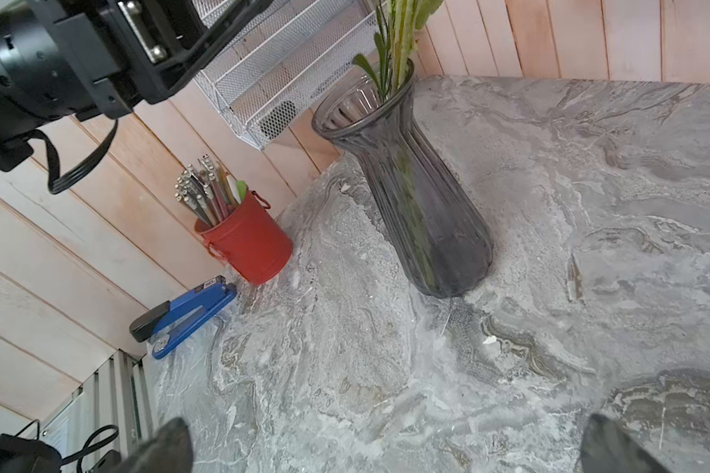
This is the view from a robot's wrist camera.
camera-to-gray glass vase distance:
37.6 centimetres
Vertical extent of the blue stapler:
5.8 centimetres
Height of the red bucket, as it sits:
10.8 centimetres
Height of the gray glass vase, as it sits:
21.0 centimetres
